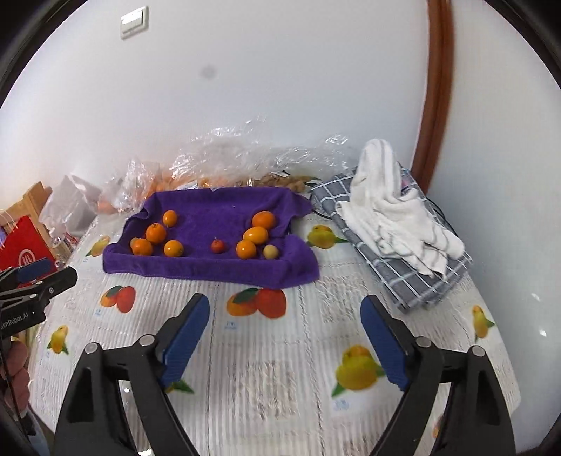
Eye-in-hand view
Operator: What's the distance to the spot at [344, 137] from the camera position?
Robot: roughly 434 mm
Operator: How far is the spot at [351, 307] away from the spot at [344, 137]?
Robot: roughly 360 mm
Operator: Which one is more distant from the lens: the spot at [290, 401] or the spot at [447, 234]?
Robot: the spot at [447, 234]
Operator: Could you tell me how far apart the spot at [447, 234] and the spot at [290, 401] really are?
Robot: roughly 363 mm
